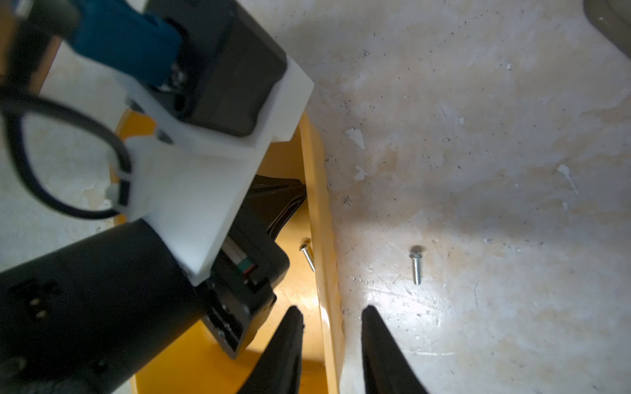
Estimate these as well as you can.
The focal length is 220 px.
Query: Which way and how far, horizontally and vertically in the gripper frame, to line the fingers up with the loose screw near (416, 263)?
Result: right: 2.8 inches, down: 1.2 inches
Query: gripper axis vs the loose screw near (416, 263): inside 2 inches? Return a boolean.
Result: false
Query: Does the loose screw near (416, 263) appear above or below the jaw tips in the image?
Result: above
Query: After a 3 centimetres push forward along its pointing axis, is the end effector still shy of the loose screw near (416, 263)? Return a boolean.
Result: true
